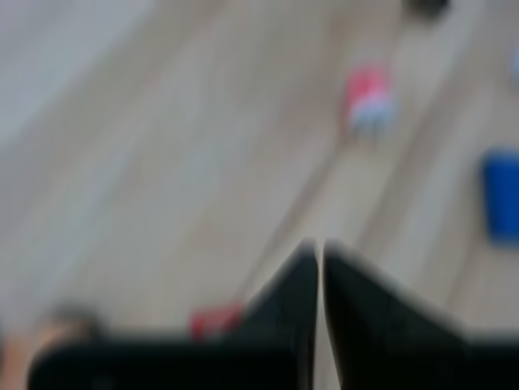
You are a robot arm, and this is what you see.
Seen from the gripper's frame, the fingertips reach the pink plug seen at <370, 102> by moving 48 millimetres right, 36 millimetres up and 151 millimetres forward.
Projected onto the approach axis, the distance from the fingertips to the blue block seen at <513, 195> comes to 134 millimetres.
